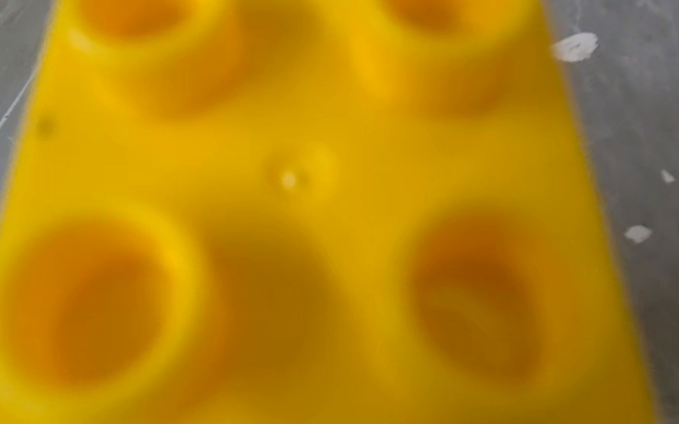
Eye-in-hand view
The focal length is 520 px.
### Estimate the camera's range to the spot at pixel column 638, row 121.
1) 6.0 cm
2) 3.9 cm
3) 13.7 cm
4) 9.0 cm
3) 13.7 cm

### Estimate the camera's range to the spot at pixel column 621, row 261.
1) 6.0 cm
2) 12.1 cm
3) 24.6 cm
2) 12.1 cm

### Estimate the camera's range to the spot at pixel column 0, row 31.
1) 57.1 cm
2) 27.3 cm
2) 27.3 cm

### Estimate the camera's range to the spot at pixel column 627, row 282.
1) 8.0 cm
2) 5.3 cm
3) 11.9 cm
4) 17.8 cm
3) 11.9 cm

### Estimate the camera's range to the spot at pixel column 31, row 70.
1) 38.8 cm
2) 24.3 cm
2) 24.3 cm

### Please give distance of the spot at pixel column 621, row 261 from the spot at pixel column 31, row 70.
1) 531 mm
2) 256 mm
2) 256 mm

